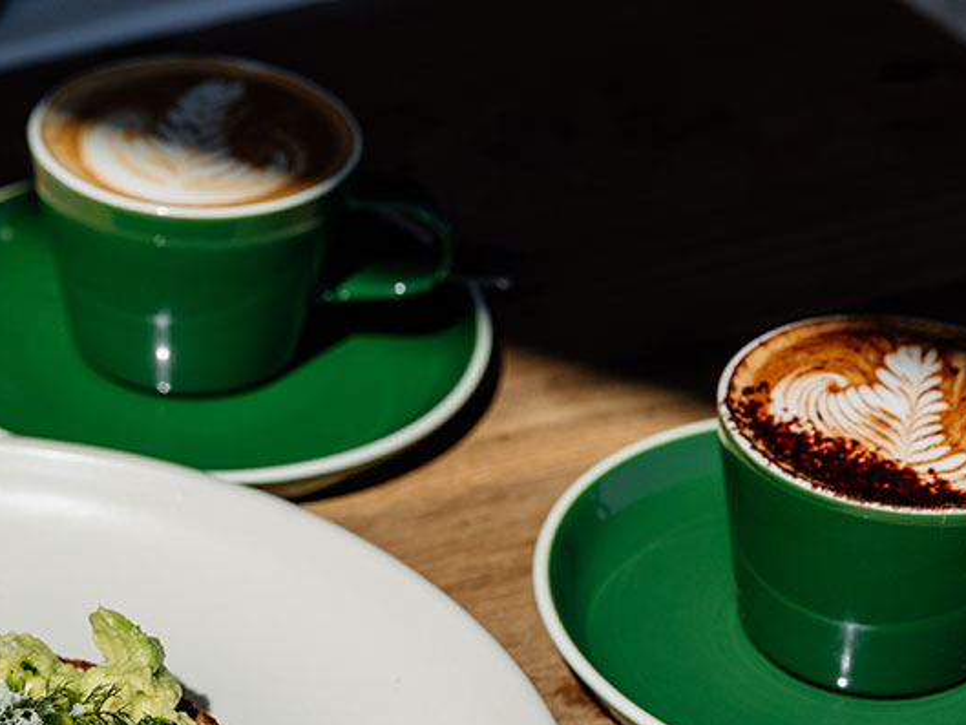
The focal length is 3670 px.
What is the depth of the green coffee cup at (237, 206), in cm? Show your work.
Opposite edges: (47, 224), (446, 224)
Real size ~ 9.9 cm
Size in pixels = 446 - 47 = 399 px
Depth = focal length * real size / size in pixels = 3670 * 9.9 / 399 = 91.1 cm
